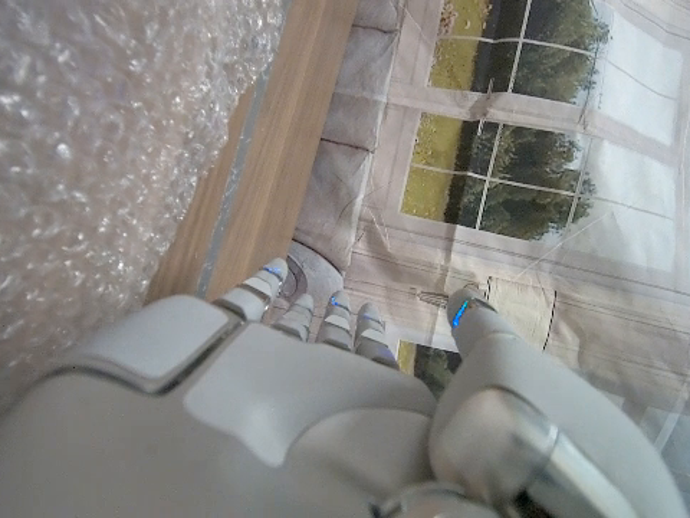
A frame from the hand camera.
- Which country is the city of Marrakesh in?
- Morocco
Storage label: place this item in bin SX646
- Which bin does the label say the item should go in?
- Bin SX646
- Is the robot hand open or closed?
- The hand is open, with the thumb spread apart from the fingers.
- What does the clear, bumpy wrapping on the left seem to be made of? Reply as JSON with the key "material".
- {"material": "plastic"}
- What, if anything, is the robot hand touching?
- Its fingertips appear to be resting on the printed sheet with pictures of windows on it.
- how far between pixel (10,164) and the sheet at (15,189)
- 7 mm
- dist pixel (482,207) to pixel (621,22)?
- 325 mm
